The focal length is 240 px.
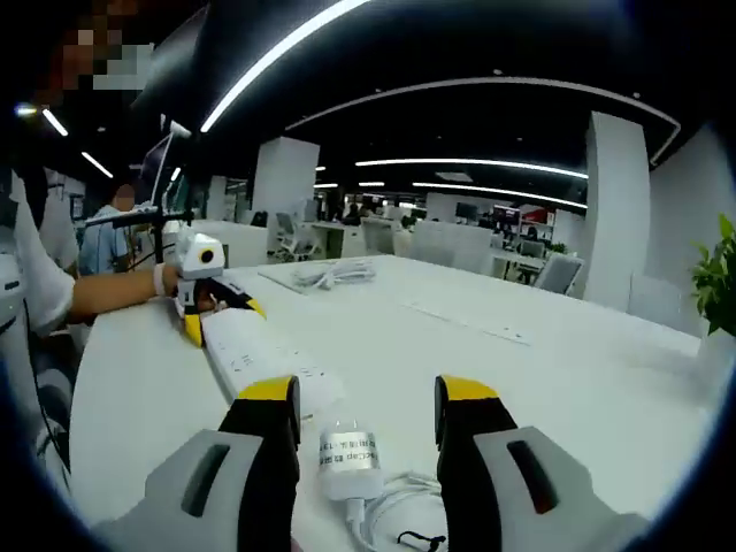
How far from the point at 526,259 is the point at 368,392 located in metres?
2.890

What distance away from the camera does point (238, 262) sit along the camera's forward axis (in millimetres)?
2035

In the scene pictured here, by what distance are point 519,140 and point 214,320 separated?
4471mm

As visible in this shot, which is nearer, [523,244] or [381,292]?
[381,292]

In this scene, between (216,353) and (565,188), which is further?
(565,188)

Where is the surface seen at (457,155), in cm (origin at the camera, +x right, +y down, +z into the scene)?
(180.9, -239.9, 424.9)

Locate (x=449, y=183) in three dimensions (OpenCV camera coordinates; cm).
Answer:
(176.3, -197.2, 478.2)

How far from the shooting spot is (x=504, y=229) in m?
4.422

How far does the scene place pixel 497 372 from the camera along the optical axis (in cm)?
27.2

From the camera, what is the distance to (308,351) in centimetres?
29.9

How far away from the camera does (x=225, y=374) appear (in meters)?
0.192

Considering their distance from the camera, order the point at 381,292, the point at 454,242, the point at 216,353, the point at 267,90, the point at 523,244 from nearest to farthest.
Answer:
the point at 216,353 < the point at 381,292 < the point at 454,242 < the point at 267,90 < the point at 523,244

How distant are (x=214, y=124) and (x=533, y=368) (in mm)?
5804

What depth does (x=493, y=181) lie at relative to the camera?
14.904 ft

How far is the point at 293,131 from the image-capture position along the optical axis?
4470 millimetres

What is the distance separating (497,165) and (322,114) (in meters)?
3.474

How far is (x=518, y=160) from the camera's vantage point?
364.3cm

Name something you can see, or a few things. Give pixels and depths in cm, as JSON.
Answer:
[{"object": "power strip", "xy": [259, 351], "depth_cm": 22.5}, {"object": "charger", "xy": [349, 452], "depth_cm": 12.0}]
